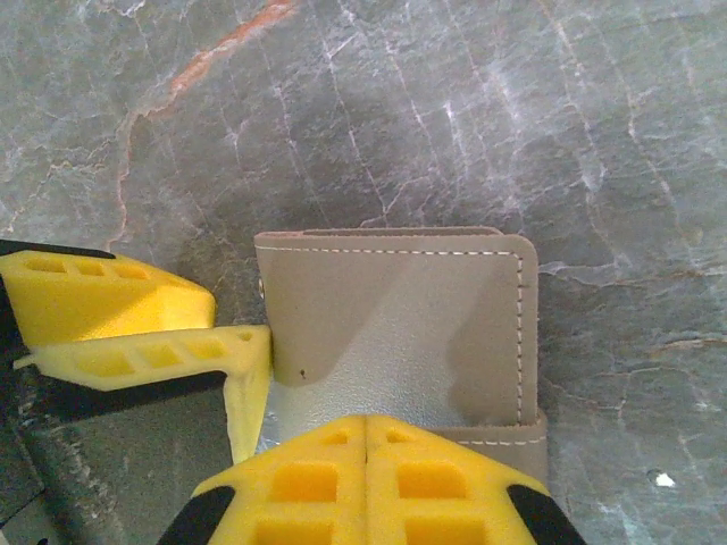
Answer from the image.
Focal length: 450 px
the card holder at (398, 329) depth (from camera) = 10.2 cm
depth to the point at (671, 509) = 10.4 cm
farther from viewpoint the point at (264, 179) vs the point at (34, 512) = the point at (264, 179)
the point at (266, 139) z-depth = 13.2 cm
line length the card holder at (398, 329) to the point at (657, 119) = 6.9 cm
